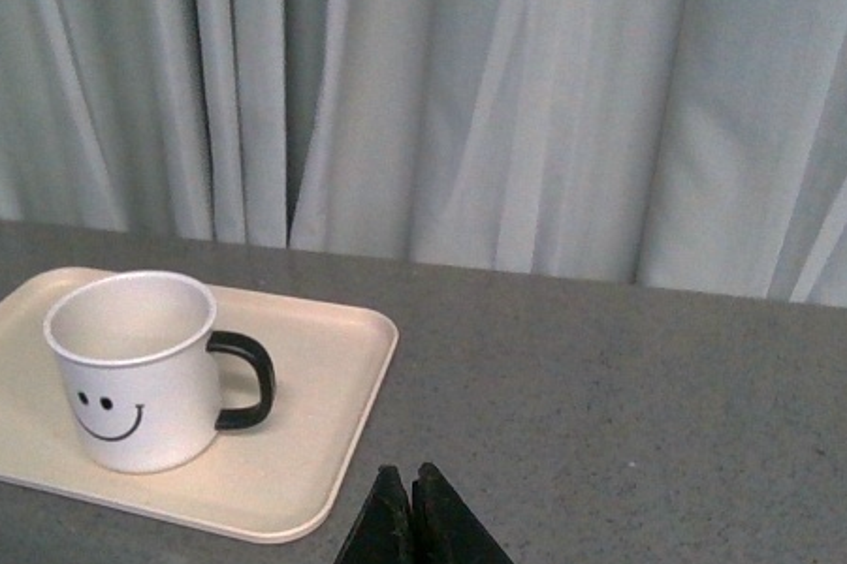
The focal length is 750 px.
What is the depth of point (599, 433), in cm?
46.6
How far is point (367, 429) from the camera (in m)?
0.472
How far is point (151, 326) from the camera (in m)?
0.463
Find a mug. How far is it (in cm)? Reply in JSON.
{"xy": [132, 337], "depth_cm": 46.4}
